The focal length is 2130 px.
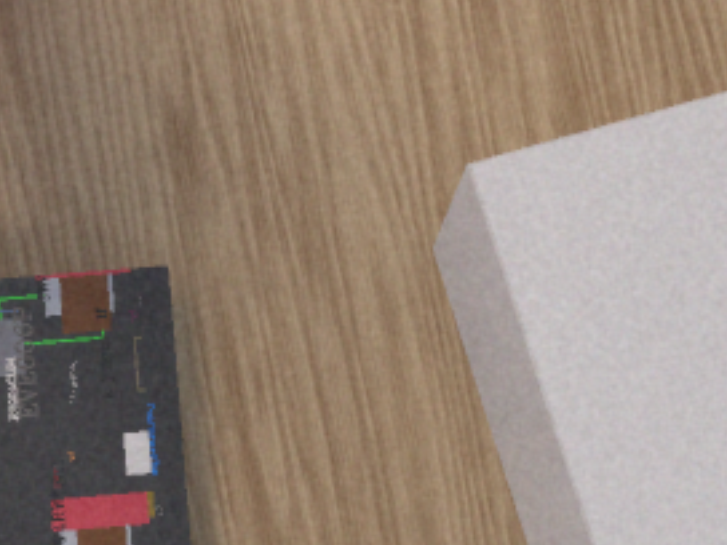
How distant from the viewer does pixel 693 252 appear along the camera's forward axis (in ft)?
1.721

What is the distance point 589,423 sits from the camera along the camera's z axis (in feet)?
1.683

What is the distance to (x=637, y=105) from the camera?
0.625m

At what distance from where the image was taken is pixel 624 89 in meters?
0.625
